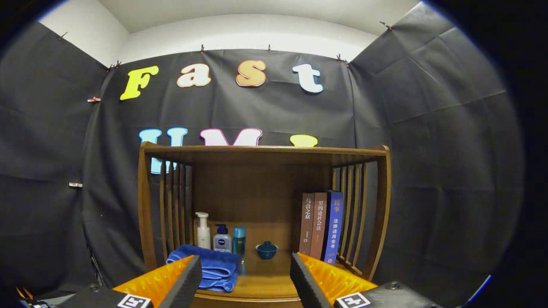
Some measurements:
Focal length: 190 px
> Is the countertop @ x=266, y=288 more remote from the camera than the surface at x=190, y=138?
nope
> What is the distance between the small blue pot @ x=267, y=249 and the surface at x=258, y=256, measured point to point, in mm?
70
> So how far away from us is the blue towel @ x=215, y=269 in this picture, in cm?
36.6
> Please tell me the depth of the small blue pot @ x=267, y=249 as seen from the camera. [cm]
54.5
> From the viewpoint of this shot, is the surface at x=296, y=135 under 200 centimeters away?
yep
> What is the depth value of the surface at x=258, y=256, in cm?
57.8
